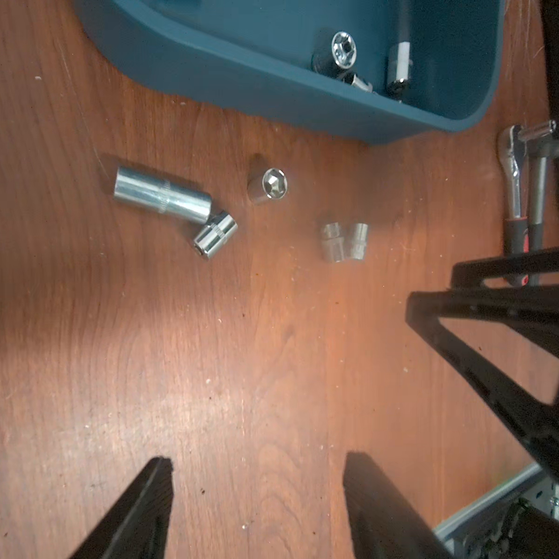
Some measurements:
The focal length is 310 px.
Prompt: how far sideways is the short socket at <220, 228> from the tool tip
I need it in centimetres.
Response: left 2.4

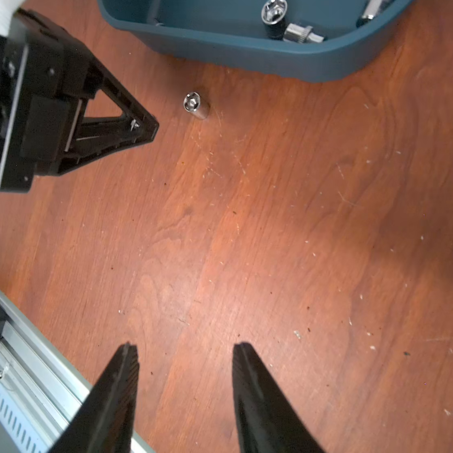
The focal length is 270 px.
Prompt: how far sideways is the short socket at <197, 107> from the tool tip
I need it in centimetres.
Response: right 0.5

